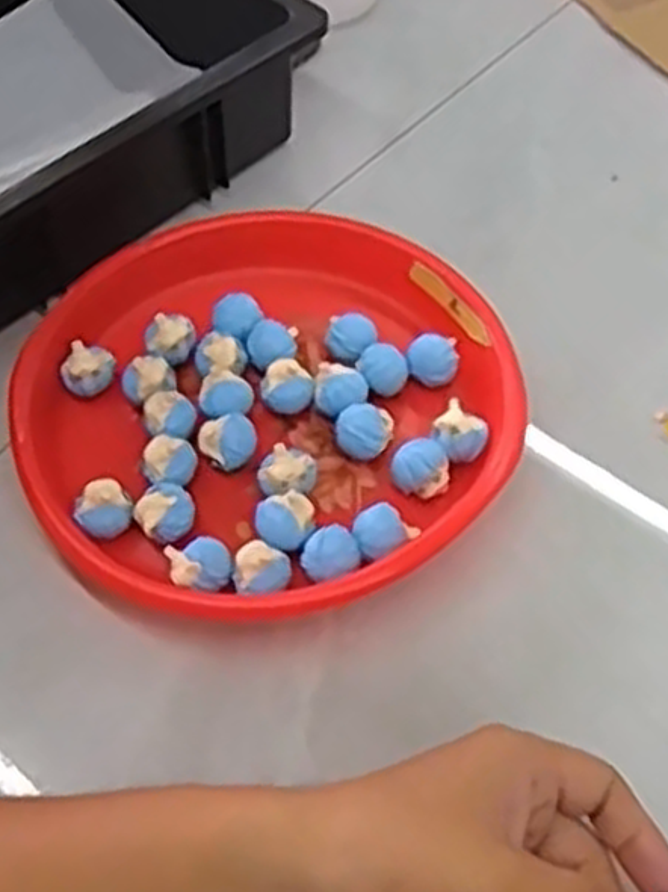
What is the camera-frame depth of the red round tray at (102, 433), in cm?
56.9
